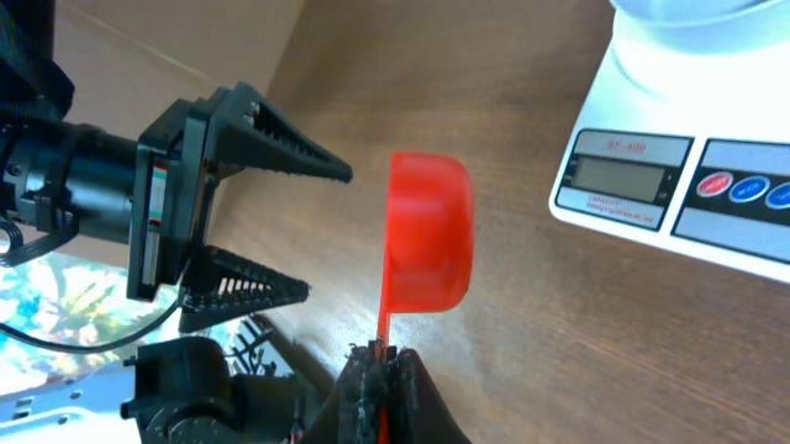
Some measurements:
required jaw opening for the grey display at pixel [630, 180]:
2 centimetres
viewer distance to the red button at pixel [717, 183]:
21 centimetres
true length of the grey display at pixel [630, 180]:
5 centimetres
